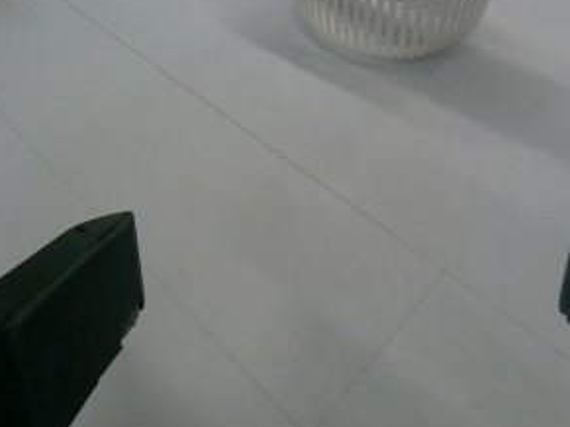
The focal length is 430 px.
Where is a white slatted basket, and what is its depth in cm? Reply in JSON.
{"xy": [390, 14], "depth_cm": 22.9}
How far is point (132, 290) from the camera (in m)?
0.085
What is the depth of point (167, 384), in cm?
18.4
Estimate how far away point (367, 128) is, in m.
0.241
